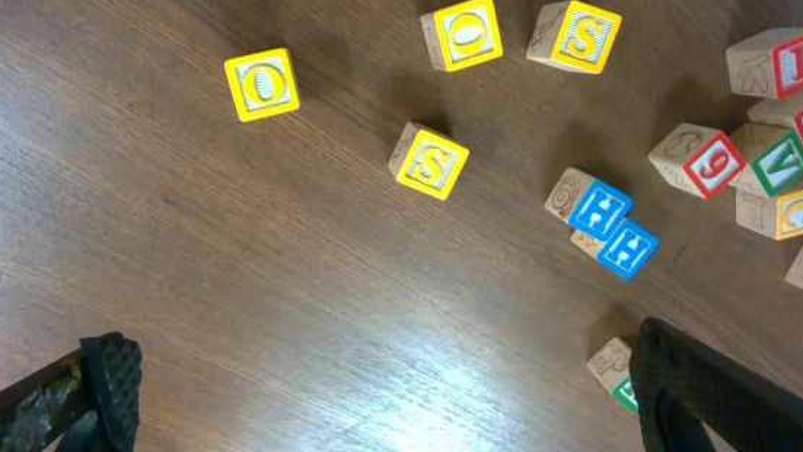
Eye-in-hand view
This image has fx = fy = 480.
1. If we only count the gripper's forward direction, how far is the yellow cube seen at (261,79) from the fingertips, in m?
0.158
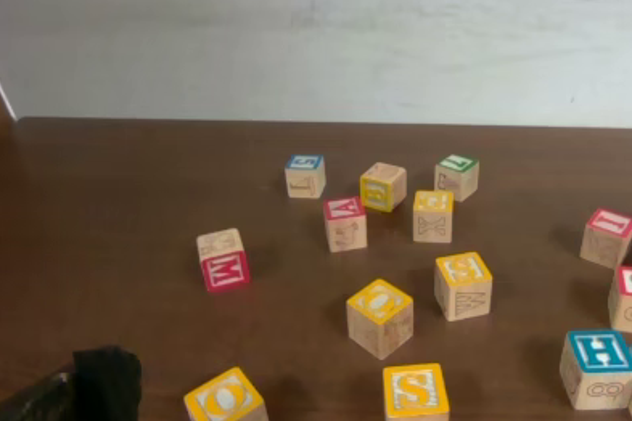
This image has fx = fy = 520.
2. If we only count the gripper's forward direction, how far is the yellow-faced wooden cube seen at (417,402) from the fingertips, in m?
0.114
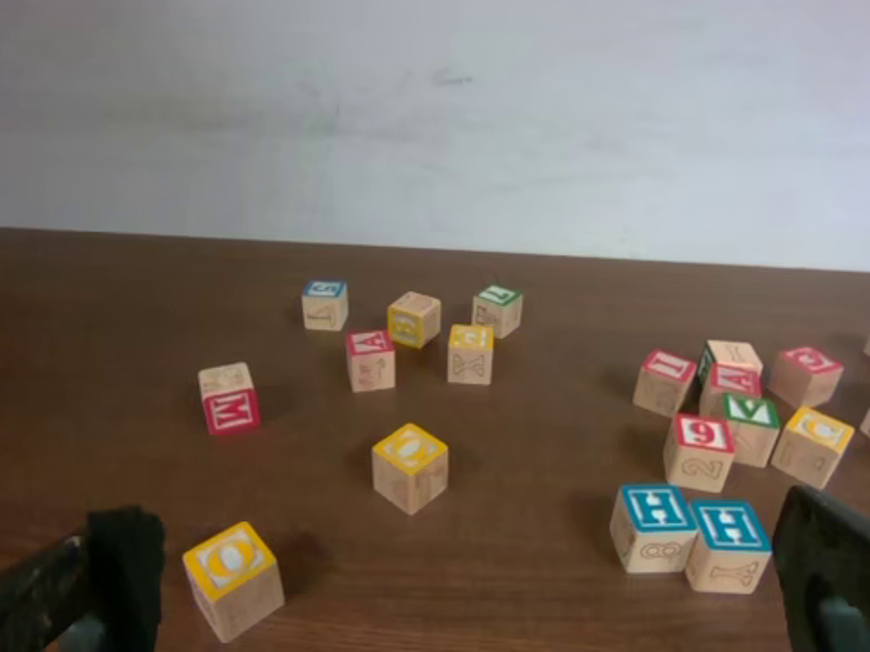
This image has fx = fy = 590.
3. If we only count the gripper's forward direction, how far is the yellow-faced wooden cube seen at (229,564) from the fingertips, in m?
0.110
